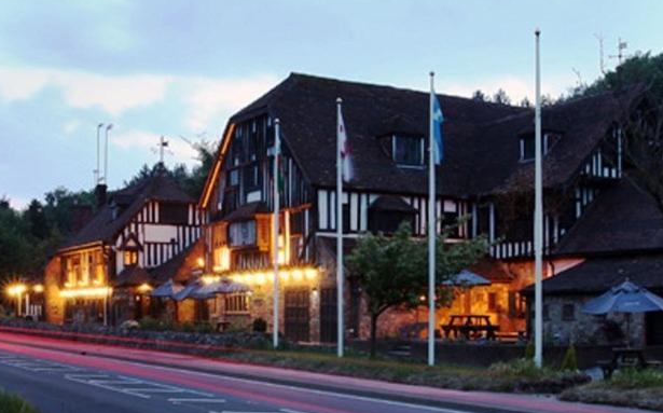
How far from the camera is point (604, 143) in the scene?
126 ft

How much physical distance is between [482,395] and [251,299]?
2610 cm

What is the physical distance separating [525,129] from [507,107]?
1101cm

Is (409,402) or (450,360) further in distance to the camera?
(450,360)

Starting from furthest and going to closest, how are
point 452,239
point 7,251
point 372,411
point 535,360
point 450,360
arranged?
point 7,251, point 452,239, point 450,360, point 535,360, point 372,411

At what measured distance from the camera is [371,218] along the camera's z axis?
3945 cm

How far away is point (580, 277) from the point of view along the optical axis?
108 feet

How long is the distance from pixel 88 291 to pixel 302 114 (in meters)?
28.1

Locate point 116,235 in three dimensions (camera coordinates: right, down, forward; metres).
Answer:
(-13.47, 1.86, 61.06)

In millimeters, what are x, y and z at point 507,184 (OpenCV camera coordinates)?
(7447, -919, 40249)

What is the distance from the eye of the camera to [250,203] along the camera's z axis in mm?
44789

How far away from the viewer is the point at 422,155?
139 feet

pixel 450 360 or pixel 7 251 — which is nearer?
pixel 450 360

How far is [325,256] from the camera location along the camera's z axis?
39126 millimetres

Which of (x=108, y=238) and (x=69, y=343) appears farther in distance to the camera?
(x=108, y=238)

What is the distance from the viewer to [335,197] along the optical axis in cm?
4037

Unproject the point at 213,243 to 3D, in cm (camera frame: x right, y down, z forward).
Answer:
(-593, 187, 4879)

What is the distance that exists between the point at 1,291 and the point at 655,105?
5632 centimetres

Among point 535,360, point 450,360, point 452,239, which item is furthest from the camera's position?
point 452,239

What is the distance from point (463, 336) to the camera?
3536 centimetres

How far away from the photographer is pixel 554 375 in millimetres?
21011

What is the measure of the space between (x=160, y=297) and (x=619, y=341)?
29717 millimetres

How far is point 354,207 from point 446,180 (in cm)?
518
